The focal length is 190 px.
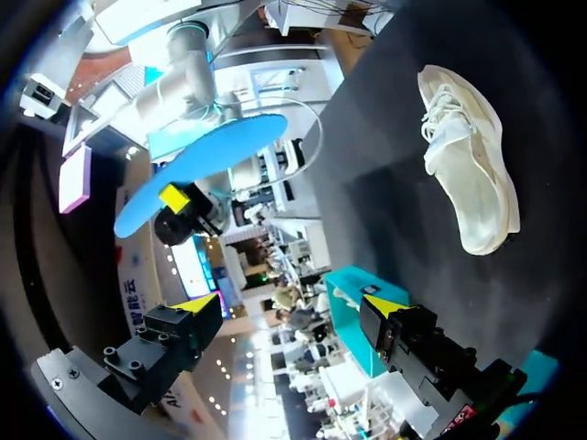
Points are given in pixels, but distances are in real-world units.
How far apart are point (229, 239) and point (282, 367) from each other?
470.3cm

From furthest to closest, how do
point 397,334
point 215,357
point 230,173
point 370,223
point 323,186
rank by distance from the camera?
point 215,357 > point 323,186 > point 370,223 > point 230,173 > point 397,334

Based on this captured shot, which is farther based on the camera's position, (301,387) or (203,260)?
(203,260)

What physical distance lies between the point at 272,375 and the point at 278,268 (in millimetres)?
4192

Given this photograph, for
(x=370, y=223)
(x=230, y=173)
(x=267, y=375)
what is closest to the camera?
(x=230, y=173)

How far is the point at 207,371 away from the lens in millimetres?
5075

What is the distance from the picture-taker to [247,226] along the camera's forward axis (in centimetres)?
633.9

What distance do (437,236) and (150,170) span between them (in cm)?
637.1

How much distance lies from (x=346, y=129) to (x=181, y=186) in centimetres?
53.5

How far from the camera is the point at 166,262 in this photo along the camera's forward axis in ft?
18.260

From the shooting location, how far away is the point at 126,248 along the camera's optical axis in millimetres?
4394

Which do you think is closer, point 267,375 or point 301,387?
point 301,387

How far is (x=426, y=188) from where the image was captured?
0.328m

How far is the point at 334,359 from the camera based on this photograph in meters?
3.876

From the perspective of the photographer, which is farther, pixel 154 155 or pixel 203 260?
pixel 203 260

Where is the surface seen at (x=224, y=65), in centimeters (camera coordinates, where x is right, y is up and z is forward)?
(-65.9, 155.9, 133.7)

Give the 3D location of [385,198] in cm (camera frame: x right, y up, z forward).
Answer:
(25.4, 7.1, 47.9)

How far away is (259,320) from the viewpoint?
20.988ft

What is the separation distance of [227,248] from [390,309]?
21.705 feet

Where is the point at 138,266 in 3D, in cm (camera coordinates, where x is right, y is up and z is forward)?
(-475.7, -130.0, 457.9)

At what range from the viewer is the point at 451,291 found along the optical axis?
0.290 metres

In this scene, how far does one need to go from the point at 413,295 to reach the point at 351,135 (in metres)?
0.505

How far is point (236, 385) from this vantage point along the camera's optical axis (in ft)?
16.421
